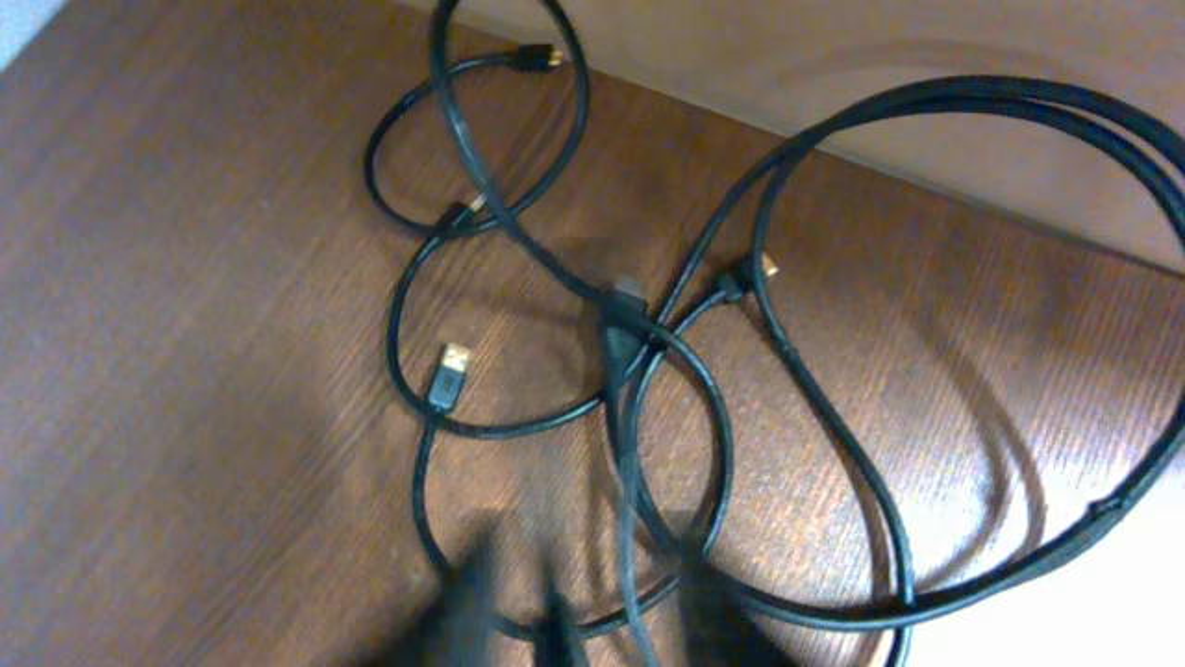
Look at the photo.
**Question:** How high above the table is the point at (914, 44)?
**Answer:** 0.066 m

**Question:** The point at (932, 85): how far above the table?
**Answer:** 0.051 m

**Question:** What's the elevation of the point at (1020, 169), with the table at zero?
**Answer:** 0.022 m

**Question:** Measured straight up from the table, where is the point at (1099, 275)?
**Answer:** 0.000 m

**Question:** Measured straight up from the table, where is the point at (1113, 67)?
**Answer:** 0.079 m

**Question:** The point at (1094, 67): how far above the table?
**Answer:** 0.077 m

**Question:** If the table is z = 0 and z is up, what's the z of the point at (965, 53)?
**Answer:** 0.069 m

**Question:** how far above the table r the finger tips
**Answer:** 0.164 m

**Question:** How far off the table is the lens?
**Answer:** 0.263 m

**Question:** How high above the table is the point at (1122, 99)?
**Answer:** 0.067 m

